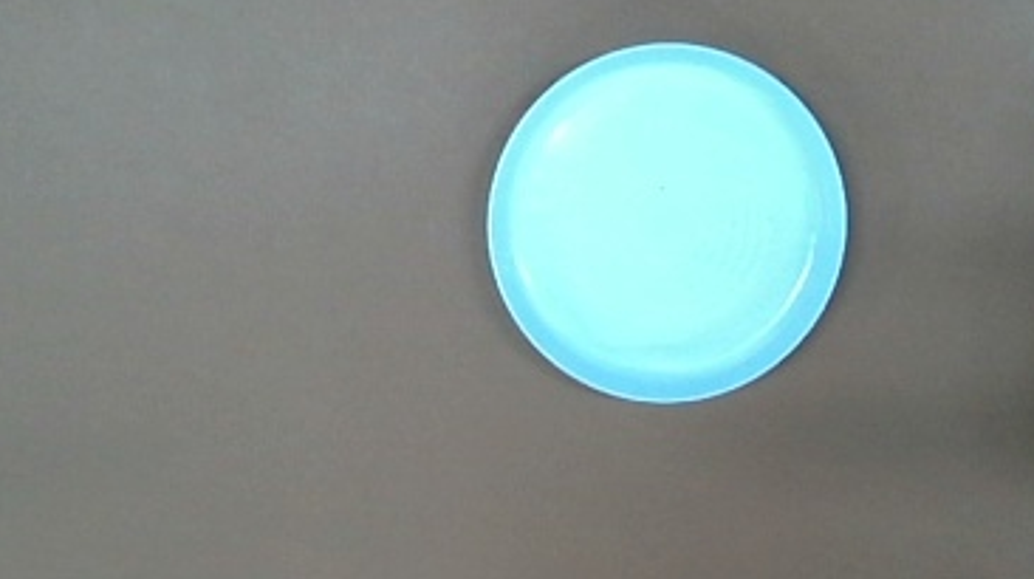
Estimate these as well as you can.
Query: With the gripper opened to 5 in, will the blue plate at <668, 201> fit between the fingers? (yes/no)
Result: no
